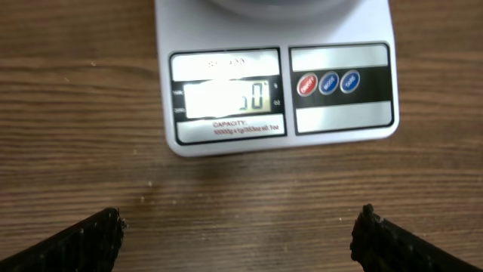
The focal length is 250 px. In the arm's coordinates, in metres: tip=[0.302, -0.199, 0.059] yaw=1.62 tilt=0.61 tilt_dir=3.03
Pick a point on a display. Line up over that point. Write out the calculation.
Display: pixel (216, 98)
Going straight down, the gripper lands at: (229, 202)
Gap right in the picture ≈ -0.010 m
Gap up in the picture ≈ 0.064 m
Picture right, in the arm's axes = (cos(yaw), sin(yaw)) = (cos(1.62), sin(1.62)) = (-0.049, 0.999)
Picture up, in the arm's axes = (-sin(yaw), cos(yaw)) = (-0.999, -0.049)
Move = gap right × picture right + gap up × picture up = -0.010 × (-0.049, 0.999) + 0.064 × (-0.999, -0.049) = (-0.063, -0.013) m
Target = tip + move = (0.302, -0.199) + (-0.063, -0.013) = (0.239, -0.212) m
Distance to move = √((-0.063)² + (-0.013)²) = 0.064 m
Lined up before the move (within 0.02 m)? 0.064 ≥ 0.02, so no
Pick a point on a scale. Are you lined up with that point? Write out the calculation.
Scale: pixel (277, 66)
Going straight down, the gripper lands at: (229, 202)
Gap right in the picture ≈ 0.027 m
Gap up in the picture ≈ 0.085 m
Picture right, in the arm's axes = (cos(yaw), sin(yaw)) = (cos(1.62), sin(1.62)) = (-0.049, 0.999)
Picture up, in the arm's axes = (-sin(yaw), cos(yaw)) = (-0.999, -0.049)
Move = gap right × picture right + gap up × picture up = 0.027 × (-0.049, 0.999) + 0.085 × (-0.999, -0.049) = (-0.086, 0.023) m
Target = tip + move = (0.302, -0.199) + (-0.086, 0.023) = (0.216, -0.176) m
Distance to move = √((-0.086)² + 0.023²) = 0.089 m
Lined up (within 0.02 m)? 0.089 ≥ 0.02, so no
